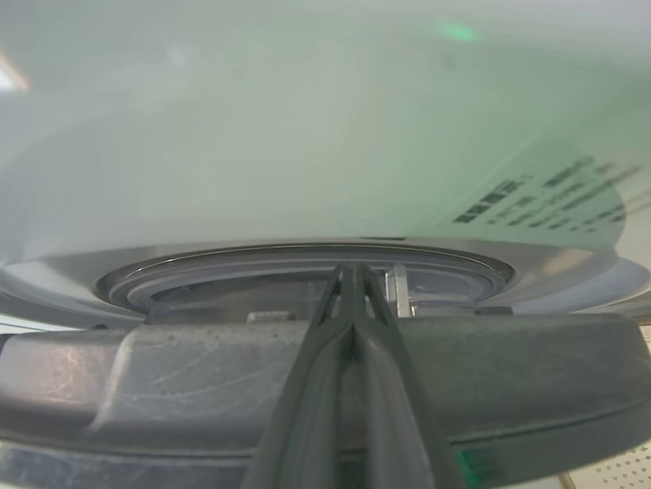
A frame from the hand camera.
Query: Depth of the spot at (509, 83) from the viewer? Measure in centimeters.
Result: 8.2
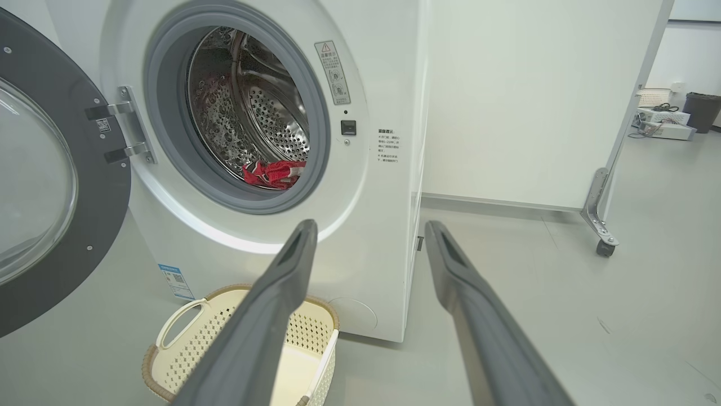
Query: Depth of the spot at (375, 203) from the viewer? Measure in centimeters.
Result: 42.2
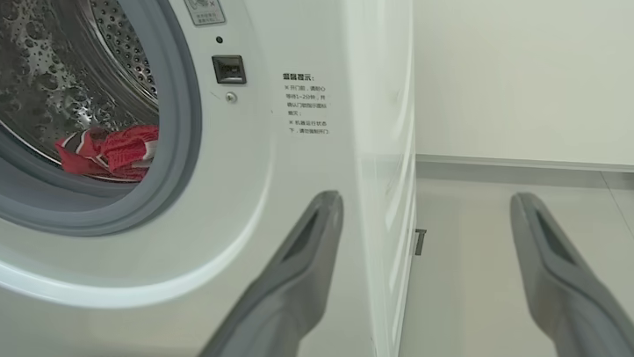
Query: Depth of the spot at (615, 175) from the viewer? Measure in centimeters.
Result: 101.8
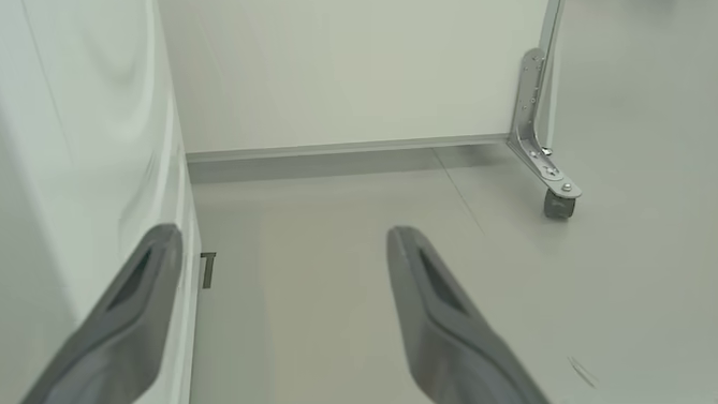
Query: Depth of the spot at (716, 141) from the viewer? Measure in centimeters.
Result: 125.3
